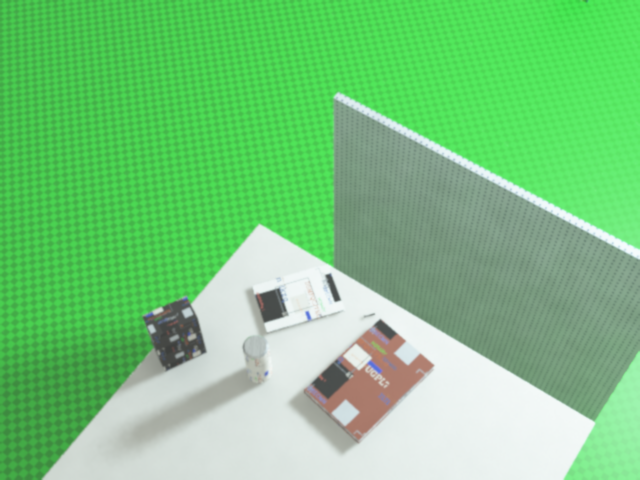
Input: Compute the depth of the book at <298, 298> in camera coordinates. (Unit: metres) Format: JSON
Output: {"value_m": 2.2}
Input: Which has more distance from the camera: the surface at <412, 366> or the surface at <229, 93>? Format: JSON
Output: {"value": "surface at <229, 93>"}
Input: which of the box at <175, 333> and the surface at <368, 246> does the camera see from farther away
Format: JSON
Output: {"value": "surface at <368, 246>"}
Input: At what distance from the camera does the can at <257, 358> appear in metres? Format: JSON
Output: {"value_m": 2.0}
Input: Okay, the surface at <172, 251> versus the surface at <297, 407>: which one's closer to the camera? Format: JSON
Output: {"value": "surface at <297, 407>"}
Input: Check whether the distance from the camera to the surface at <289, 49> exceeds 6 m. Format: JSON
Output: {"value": false}
